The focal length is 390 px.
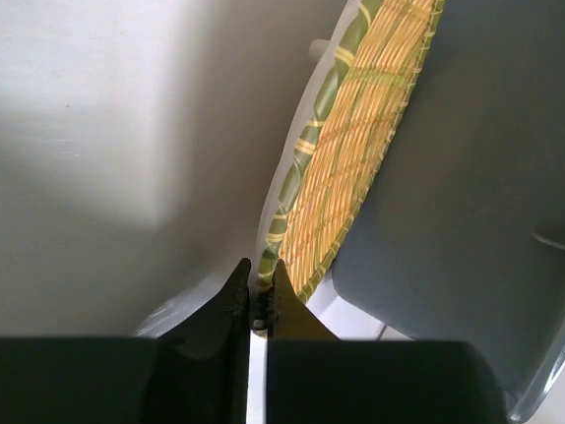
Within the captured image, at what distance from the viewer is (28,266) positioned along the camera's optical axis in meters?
0.075

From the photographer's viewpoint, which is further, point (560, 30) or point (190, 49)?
point (560, 30)

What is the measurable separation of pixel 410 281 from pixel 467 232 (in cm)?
4.9

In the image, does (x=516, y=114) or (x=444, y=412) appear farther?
(x=516, y=114)

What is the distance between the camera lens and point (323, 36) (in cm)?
16.2

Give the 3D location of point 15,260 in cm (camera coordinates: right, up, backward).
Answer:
(-5.1, -0.9, -7.2)

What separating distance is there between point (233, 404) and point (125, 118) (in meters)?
0.064

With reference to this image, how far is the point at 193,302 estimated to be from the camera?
135mm

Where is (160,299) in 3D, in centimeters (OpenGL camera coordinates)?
(-3.7, -2.7, -11.8)

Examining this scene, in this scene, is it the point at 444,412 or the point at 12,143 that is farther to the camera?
the point at 12,143

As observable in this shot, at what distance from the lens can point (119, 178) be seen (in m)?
0.090

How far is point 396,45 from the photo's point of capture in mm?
171

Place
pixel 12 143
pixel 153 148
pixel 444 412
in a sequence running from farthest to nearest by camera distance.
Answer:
pixel 153 148 > pixel 12 143 > pixel 444 412

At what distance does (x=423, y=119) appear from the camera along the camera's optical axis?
24.1 cm

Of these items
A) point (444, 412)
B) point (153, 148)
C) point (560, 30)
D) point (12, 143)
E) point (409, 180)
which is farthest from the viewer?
point (409, 180)

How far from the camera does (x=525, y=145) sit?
21.0 centimetres

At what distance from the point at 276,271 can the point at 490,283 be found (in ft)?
0.536

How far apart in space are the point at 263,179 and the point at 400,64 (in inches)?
3.68

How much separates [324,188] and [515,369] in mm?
159

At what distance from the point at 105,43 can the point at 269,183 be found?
91mm

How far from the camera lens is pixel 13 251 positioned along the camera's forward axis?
7.1cm

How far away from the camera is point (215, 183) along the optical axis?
124 millimetres

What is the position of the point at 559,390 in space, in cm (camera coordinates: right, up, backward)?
(66.9, -43.1, -92.3)
